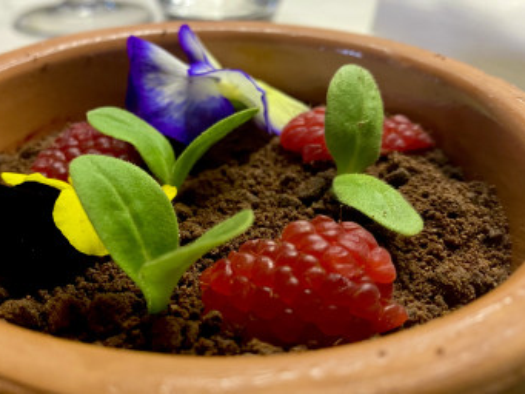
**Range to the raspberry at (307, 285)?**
12.4 cm.

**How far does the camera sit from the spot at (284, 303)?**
12.5 cm.

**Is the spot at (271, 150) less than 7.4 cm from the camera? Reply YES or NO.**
NO.

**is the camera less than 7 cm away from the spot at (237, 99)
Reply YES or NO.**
NO.

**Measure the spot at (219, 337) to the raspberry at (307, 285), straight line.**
1.2 cm.

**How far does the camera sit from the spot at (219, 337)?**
12.5 cm.

